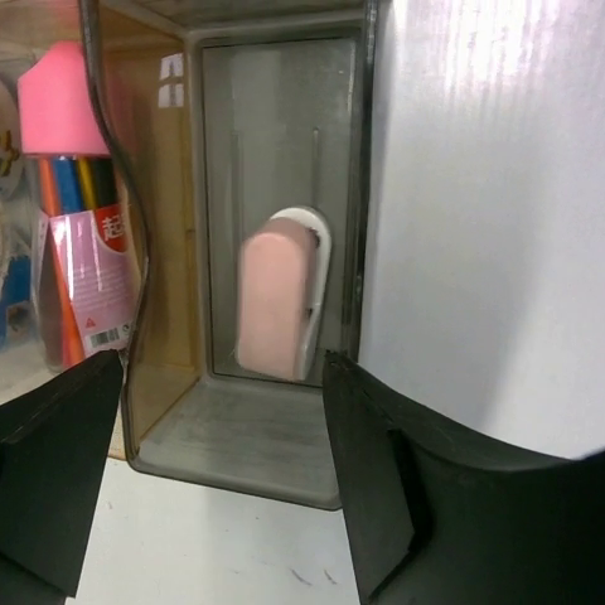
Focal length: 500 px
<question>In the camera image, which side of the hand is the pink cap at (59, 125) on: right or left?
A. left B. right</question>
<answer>A. left</answer>
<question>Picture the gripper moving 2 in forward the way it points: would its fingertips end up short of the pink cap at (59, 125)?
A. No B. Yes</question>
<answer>B. Yes</answer>
